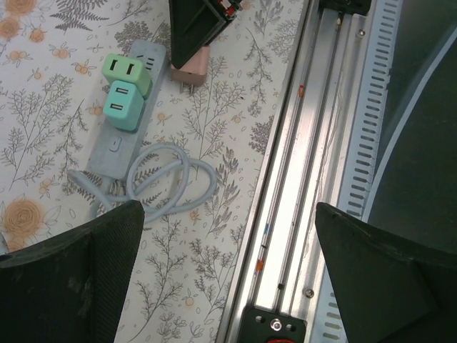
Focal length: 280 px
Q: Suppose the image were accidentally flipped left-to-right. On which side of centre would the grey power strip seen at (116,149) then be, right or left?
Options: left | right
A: right
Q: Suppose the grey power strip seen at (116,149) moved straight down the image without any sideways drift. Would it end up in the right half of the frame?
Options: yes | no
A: no
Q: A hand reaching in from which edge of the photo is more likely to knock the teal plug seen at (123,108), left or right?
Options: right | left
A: left
